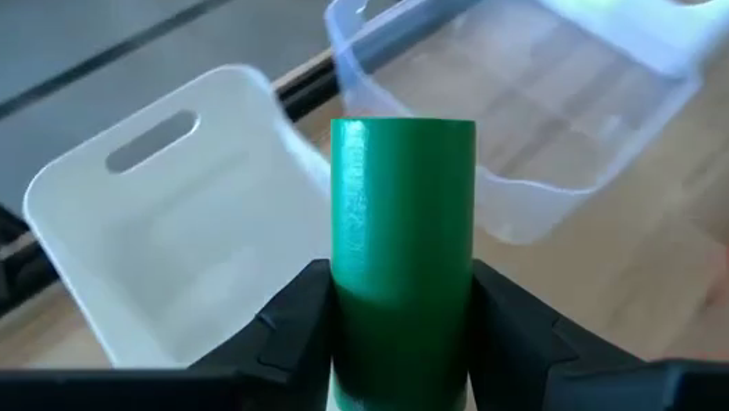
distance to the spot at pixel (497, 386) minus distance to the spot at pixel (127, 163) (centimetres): -18.3
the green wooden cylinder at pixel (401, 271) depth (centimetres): 8.2
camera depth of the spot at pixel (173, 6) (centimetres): 168.2
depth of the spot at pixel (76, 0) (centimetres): 169.4
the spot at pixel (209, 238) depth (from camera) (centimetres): 28.2
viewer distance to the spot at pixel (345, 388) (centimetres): 9.1
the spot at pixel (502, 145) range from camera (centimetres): 32.4
